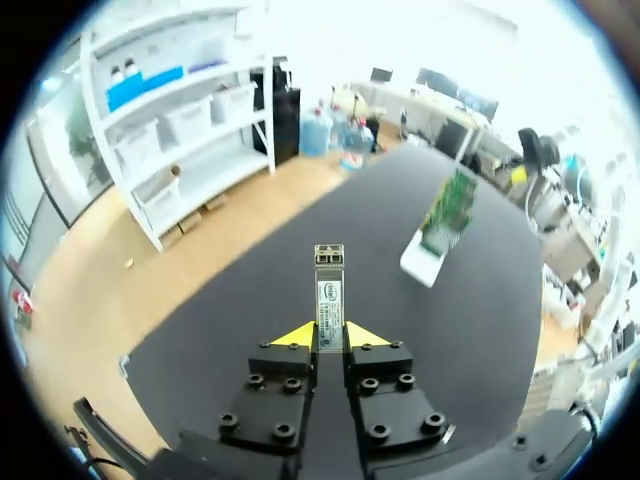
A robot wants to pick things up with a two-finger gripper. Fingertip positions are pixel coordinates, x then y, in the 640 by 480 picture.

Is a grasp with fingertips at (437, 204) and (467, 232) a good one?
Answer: Yes

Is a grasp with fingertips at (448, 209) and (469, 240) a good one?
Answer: Yes

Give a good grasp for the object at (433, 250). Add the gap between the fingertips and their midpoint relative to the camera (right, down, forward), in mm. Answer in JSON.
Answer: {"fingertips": [[432, 206], [468, 234]], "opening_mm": 77, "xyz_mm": [198, -40, 305]}

